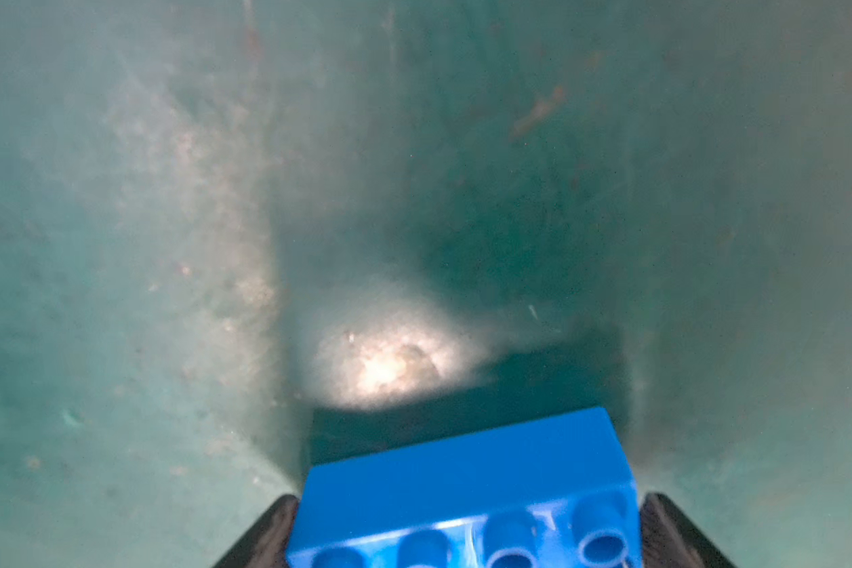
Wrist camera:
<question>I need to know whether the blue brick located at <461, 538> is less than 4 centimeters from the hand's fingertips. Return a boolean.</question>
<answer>True</answer>
